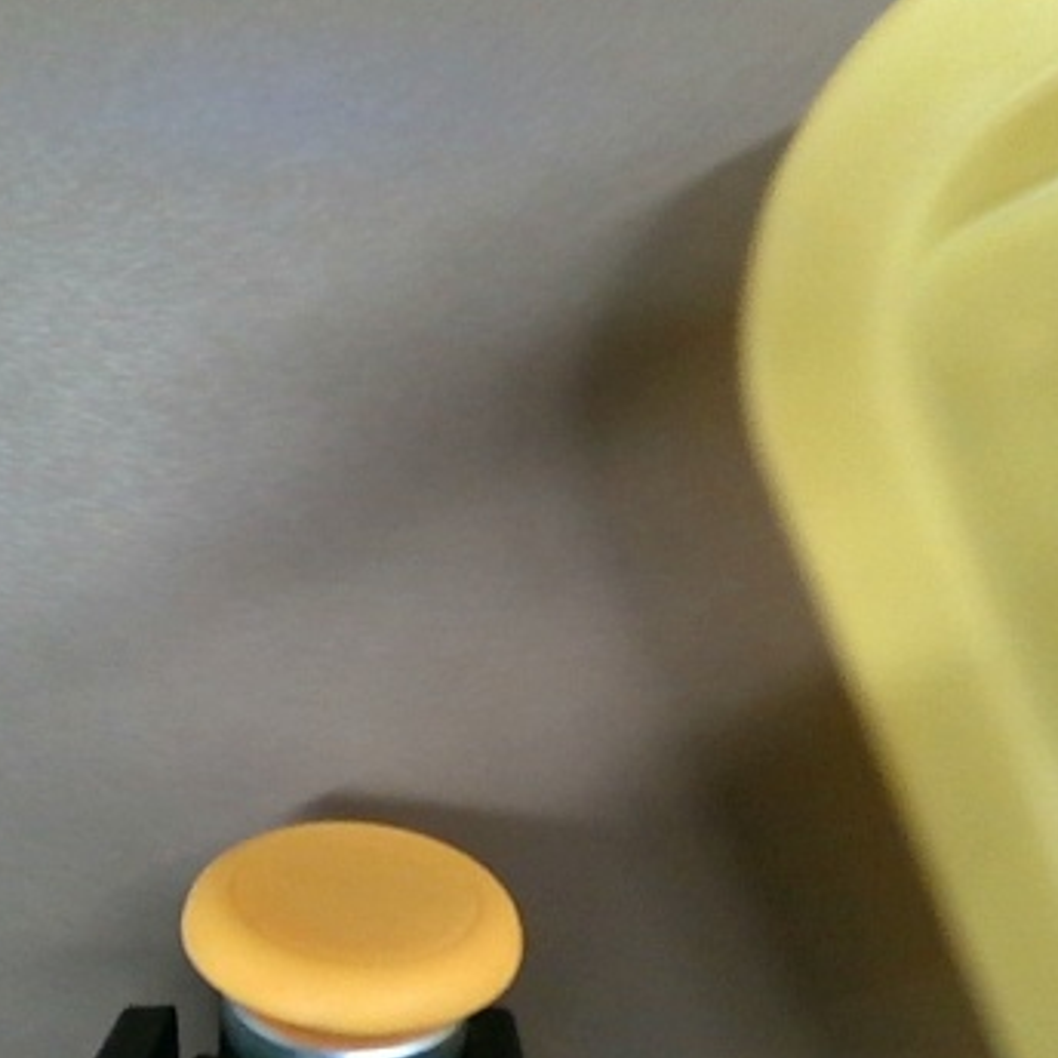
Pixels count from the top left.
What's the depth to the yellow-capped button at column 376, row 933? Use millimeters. Estimated at 131 mm.
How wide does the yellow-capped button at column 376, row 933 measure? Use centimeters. Maybe 3.8 cm.
